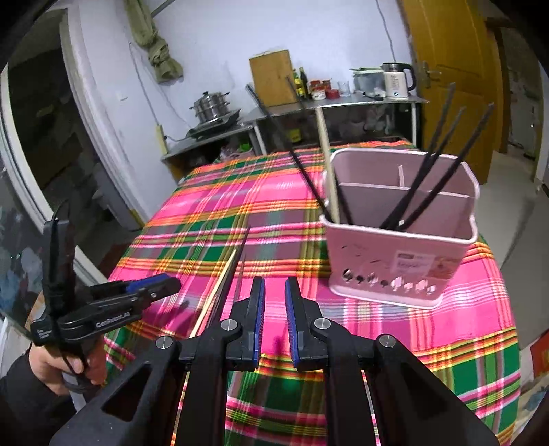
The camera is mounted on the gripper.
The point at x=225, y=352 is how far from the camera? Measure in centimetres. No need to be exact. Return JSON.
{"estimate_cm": 7}
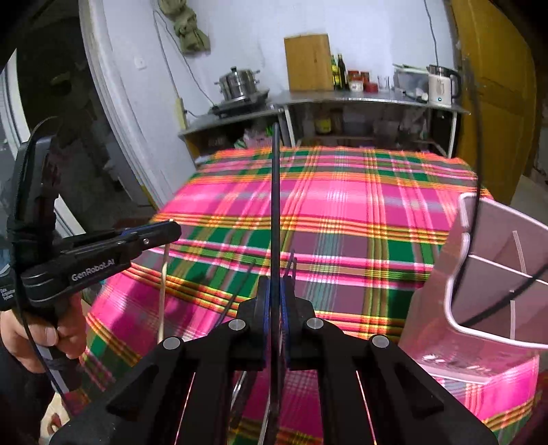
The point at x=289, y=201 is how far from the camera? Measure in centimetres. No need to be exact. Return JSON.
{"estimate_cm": 36}
